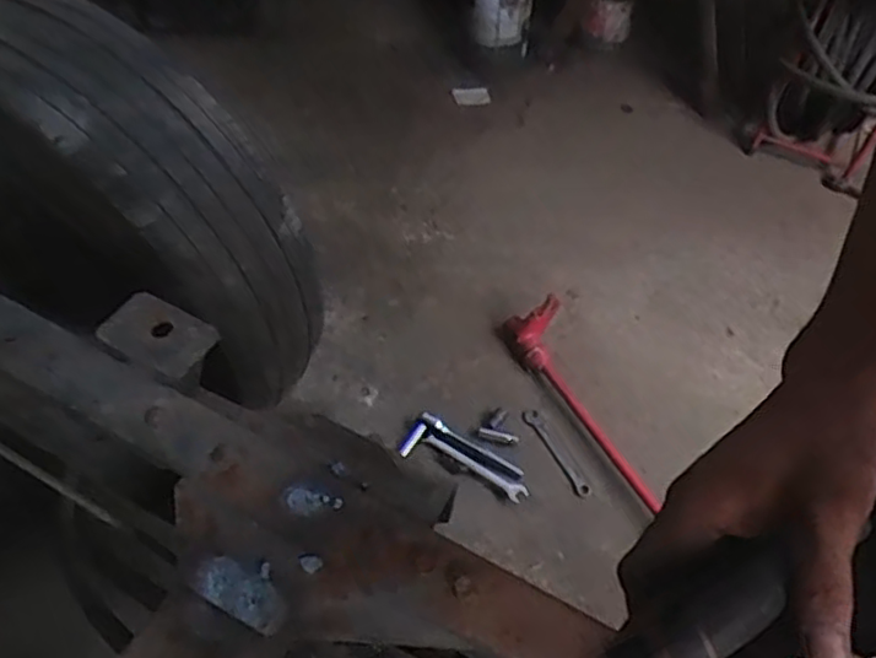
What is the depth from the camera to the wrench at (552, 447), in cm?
127.3
